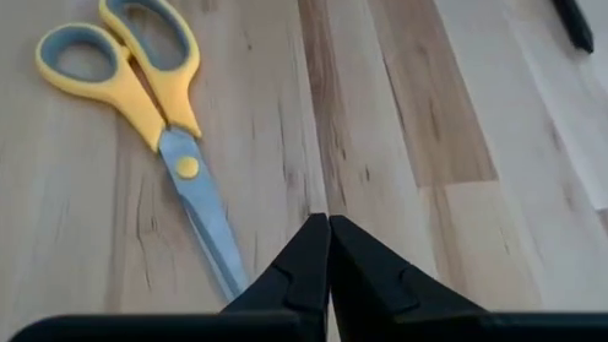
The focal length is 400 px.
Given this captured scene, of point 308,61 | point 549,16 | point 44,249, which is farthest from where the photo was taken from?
point 549,16

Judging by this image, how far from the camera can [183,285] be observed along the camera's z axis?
16.1cm

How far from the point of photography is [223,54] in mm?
214

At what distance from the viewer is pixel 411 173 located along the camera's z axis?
19.4 centimetres

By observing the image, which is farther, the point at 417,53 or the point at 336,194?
the point at 417,53

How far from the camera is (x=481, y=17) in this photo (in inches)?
9.76

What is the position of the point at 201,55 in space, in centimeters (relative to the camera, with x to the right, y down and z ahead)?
(-5.5, -6.2, 21.2)

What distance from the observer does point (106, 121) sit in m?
0.19

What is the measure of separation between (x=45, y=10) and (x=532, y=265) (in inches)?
11.06

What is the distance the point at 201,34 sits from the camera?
218mm

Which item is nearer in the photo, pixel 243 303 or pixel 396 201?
pixel 243 303

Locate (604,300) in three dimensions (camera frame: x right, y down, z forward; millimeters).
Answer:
(131, 57, 177)

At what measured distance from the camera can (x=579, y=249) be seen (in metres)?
0.19

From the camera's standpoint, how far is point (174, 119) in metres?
0.19

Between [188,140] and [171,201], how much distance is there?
0.03 m

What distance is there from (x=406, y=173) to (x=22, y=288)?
171 mm

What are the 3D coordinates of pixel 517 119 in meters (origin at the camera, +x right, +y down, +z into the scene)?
(0.115, -0.028, 0.216)

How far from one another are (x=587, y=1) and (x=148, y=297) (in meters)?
0.32

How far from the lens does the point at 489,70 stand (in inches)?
9.01

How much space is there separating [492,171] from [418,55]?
77 mm

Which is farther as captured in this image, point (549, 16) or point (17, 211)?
point (549, 16)

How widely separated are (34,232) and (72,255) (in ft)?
0.07

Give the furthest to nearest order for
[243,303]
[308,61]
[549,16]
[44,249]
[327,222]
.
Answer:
[549,16]
[308,61]
[44,249]
[327,222]
[243,303]
